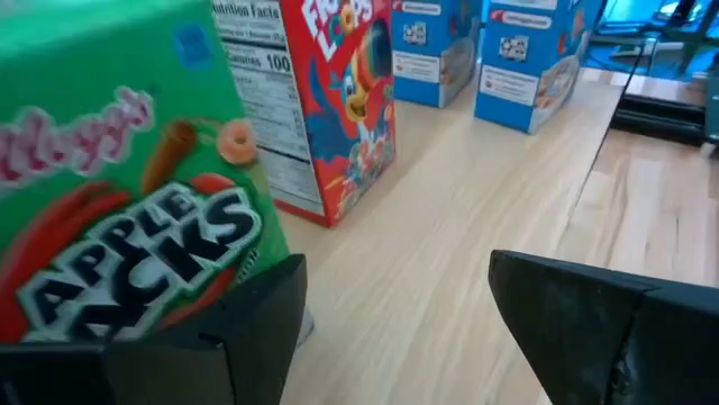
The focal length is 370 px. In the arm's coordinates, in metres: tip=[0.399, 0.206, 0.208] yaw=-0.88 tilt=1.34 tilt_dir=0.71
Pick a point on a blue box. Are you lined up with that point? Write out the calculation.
Blue box: pixel (537, 29)
Going straight down, the gripper lands at: (399, 360)
Error right in the picture ~ 0.088 m
Error up in the picture ~ 0.136 m
Picture right, in the arm's axes = (cos(yaw), sin(yaw)) = (cos(-0.88), sin(-0.88)) = (0.637, -0.771)
Picture up, in the arm's axes = (-sin(yaw), cos(yaw)) = (0.771, 0.637)
Move = error right * picture right + error up * picture up = 0.088 * (0.637, -0.771) + 0.136 * (0.771, 0.637) = (0.161, 0.019) m
New position = tip + move = (0.399, 0.206) + (0.161, 0.019) = (0.560, 0.225) m
Length of the move = sqrt(0.161**2 + 0.019**2) = 0.162 m
Lined up (within 0.02 m)? 0.162 >= 0.02, so no
